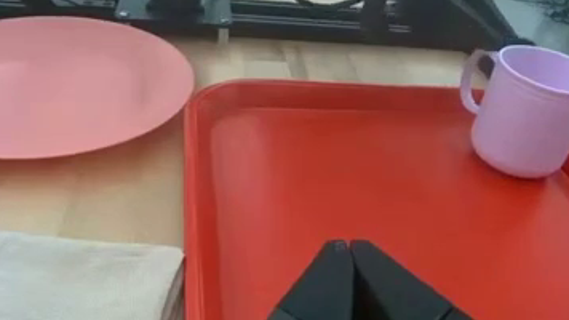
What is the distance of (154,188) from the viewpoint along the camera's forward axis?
37.8 centimetres

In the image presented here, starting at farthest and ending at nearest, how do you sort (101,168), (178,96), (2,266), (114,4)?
(114,4) > (178,96) > (101,168) > (2,266)

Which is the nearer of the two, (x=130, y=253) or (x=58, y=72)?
(x=130, y=253)

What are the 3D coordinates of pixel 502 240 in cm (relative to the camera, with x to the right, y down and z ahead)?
(16.3, 6.0, 37.7)

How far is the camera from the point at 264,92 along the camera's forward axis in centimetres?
48.2

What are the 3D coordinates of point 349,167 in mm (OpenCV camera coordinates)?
(54, 6, 428)

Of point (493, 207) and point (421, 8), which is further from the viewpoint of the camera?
point (421, 8)

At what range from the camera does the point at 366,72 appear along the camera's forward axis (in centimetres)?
57.4

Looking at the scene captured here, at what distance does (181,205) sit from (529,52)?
32.3 centimetres

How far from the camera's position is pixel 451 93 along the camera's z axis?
51.7 cm

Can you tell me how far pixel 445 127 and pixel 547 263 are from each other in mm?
176

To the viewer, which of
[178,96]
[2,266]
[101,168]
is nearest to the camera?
[2,266]

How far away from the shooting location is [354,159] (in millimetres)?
438

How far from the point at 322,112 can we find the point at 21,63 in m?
0.29

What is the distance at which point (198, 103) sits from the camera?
0.44 metres

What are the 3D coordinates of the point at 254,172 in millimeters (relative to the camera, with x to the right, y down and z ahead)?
(-23, 10, 407)

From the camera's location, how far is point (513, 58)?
1.458 ft

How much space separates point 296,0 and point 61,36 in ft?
0.93

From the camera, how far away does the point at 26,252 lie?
30.9 centimetres

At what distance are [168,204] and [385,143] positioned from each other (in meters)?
0.20

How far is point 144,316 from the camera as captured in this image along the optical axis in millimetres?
283

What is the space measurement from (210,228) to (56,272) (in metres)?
0.09

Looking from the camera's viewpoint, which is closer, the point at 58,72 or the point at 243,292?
the point at 243,292
